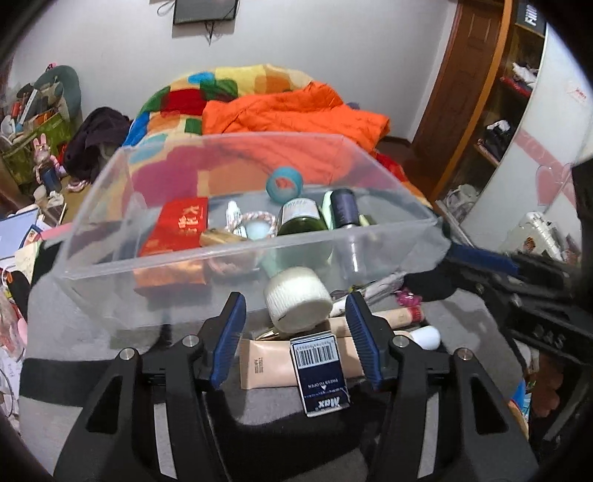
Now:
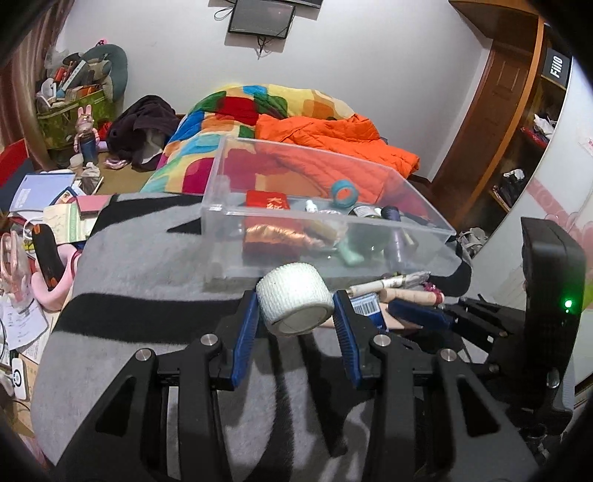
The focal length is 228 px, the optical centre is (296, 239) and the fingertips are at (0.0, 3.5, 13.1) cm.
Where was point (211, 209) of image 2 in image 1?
[65, 277]
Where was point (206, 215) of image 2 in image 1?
[65, 283]
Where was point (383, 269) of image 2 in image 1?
[333, 283]
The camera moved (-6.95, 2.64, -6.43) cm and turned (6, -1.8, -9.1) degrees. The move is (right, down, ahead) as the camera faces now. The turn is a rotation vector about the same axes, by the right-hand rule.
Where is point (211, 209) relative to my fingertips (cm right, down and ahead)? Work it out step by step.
Same point in image 1: (65, 277)
Lens distortion: too large to triangulate
Depth ~ 13.6 cm
Right of the camera ~ -5.4 cm
Down from the camera ~ -1.9 cm
From the fingertips = (right, down, depth) - fingertips = (-5.4, -1.9, 13.6) - (0.0, 3.5, 13.1) = (-5.4, -5.4, 0.5) cm
Is that point where the fingertips would close? no
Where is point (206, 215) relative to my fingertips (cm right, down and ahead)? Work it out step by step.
Same point in image 1: (65, 283)
Lens distortion: too large to triangulate
Depth ~ 13.8 cm
Right of the camera ~ -5.7 cm
Down from the camera ~ -1.5 cm
From the fingertips = (right, down, depth) - fingertips = (-5.7, -1.5, 13.8) - (0.0, 3.5, 13.1) = (-5.7, -5.0, 0.7) cm
Is that point where the fingertips would close? no
